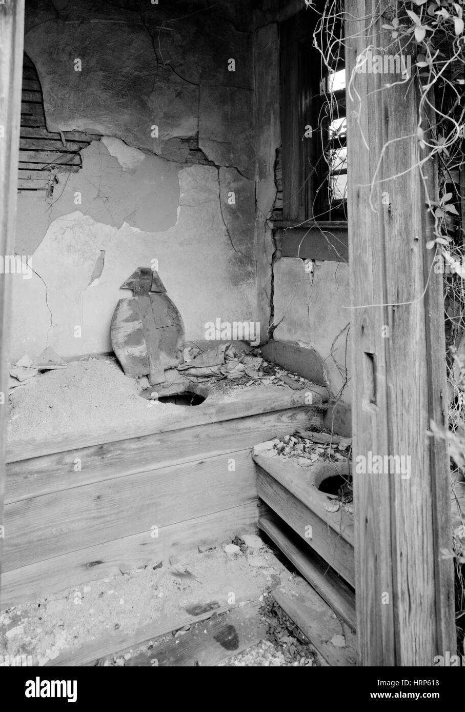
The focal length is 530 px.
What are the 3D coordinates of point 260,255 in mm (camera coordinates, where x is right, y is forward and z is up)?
(211, 3951, 752)

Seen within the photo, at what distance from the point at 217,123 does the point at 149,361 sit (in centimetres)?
179

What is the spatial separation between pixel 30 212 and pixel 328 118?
1.93 metres

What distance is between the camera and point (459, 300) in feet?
6.13

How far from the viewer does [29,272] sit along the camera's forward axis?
3298 mm

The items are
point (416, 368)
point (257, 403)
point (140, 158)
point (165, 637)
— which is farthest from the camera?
point (140, 158)

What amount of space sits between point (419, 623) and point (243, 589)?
116cm

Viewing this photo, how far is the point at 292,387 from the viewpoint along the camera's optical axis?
3.29m

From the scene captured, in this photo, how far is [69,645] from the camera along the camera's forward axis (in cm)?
224

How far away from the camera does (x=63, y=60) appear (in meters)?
3.28

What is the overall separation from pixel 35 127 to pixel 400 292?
2.67 meters

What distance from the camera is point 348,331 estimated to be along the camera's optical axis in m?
2.97

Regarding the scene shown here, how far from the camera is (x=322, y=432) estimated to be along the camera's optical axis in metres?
3.17

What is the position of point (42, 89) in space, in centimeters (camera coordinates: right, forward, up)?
(-116, 323, 164)

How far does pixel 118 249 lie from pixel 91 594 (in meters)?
2.11

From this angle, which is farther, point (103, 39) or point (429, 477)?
point (103, 39)

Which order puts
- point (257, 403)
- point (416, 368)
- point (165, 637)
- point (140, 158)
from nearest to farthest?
point (416, 368) → point (165, 637) → point (257, 403) → point (140, 158)

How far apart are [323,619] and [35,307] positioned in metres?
2.43

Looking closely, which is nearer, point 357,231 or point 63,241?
point 357,231

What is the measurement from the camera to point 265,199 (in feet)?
12.6

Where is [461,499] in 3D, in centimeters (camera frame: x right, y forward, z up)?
(84, 193, -53)

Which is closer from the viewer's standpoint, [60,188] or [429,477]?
[429,477]

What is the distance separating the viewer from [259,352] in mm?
4008
